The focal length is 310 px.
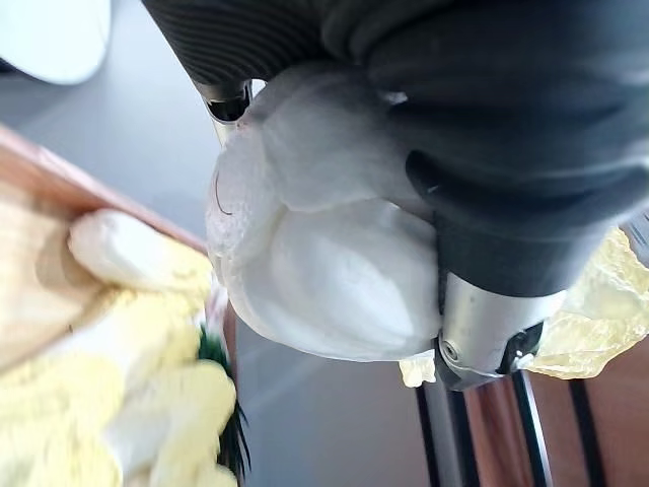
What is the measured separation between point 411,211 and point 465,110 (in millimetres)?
28

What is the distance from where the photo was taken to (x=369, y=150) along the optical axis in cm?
7.2

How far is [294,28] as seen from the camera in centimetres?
7.1

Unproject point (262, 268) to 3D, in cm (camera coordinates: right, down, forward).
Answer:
(-2.0, 0.4, 8.8)

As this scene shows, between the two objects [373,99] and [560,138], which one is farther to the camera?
[373,99]

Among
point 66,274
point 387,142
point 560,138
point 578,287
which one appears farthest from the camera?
point 66,274

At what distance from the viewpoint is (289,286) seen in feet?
0.28

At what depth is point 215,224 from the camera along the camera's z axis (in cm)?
9.7

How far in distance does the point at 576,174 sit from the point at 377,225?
39 mm

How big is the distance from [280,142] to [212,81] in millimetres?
41

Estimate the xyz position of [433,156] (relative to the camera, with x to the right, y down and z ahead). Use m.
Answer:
(0.020, -0.019, 0.061)

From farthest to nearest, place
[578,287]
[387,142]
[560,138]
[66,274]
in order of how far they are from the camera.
[66,274] > [578,287] > [387,142] > [560,138]

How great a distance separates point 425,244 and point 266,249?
4.3 centimetres

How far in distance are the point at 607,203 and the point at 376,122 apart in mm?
47

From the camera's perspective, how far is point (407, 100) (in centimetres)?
6.3

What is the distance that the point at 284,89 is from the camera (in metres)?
0.08

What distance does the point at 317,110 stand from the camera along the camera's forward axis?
7.6cm

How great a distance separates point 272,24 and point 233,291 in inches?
2.77

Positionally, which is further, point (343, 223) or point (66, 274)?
point (66, 274)

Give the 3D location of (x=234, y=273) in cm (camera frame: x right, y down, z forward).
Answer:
(-2.9, 0.6, 9.2)

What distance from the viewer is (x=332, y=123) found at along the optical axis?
0.245 ft

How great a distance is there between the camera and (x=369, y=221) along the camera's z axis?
0.250 ft
